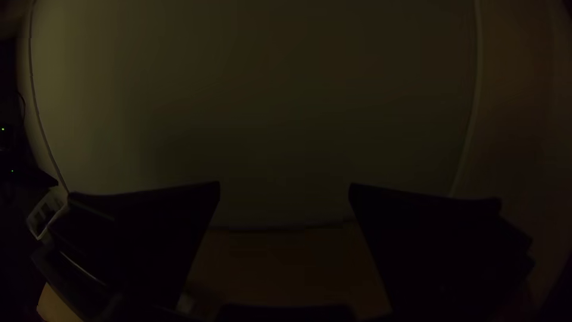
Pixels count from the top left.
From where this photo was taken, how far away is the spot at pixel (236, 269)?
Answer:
Approximately 42.0 centimetres
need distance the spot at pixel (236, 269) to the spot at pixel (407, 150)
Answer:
Approximately 52.4 centimetres
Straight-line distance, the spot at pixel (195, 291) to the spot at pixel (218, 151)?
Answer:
Approximately 35.9 centimetres
